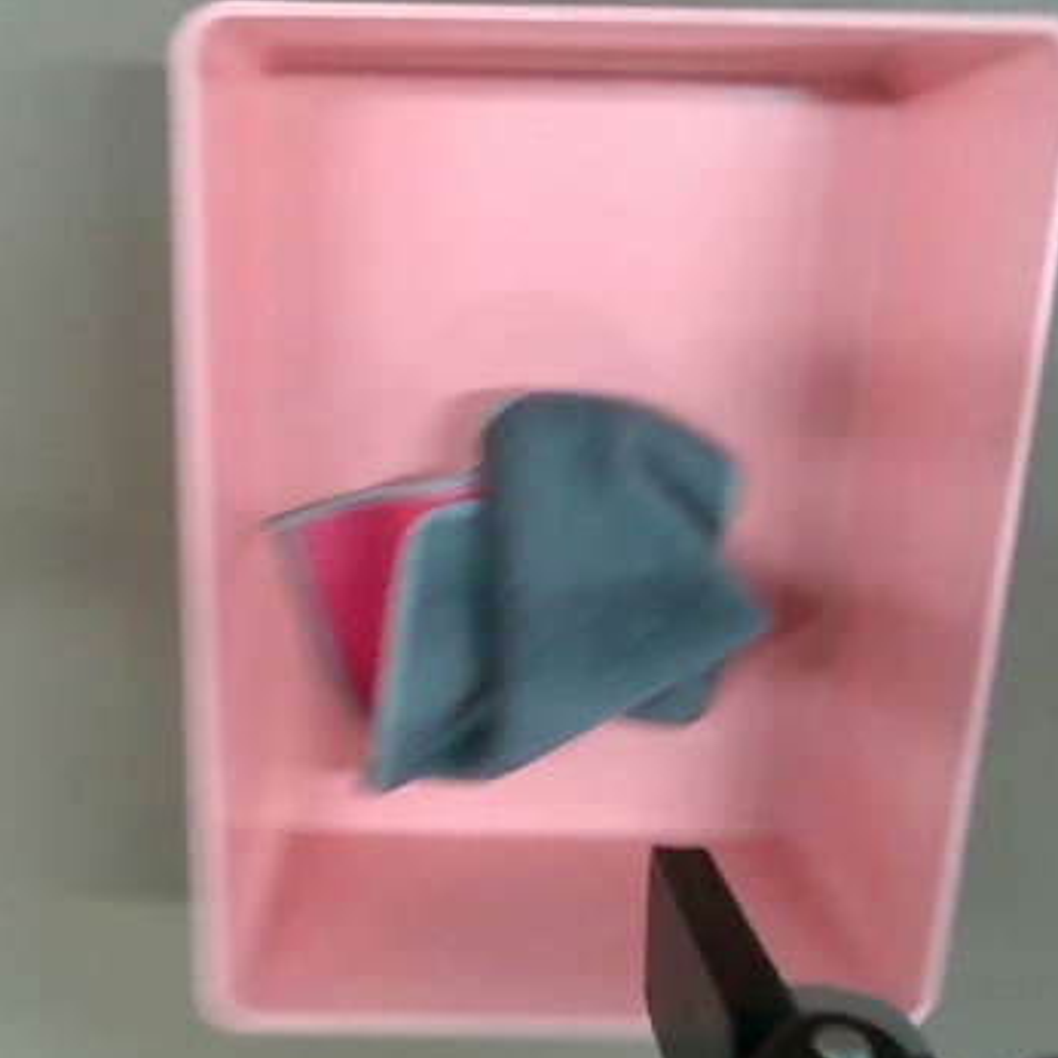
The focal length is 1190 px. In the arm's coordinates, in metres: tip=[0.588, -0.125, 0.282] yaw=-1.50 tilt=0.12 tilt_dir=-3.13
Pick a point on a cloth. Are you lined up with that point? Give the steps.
Cloth: at (567, 585)
Where the gripper would land: (358, 418)
Error right in the picture ≈ 0.073 m
Error up in the picture ≈ -0.051 m
Picture right, in the arm's axes = (cos(yaw), sin(yaw)) = (cos(-1.50), sin(-1.50)) = (0.071, -0.997)
Picture up, in the arm's axes = (-sin(yaw), cos(yaw)) = (0.997, 0.071)
Move = error right × picture right + error up × picture up = 0.073 × (0.071, -0.997) + (-0.051) × (0.997, 0.071) = (-0.046, -0.076) m
Goal = tip + move = (0.588, -0.125) + (-0.046, -0.076) = (0.542, -0.201) m
Length of the move = √((-0.046)² + (-0.076)²) = 0.089 m
Lined up (within 0.02 m)? 0.089 ≥ 0.02, so no
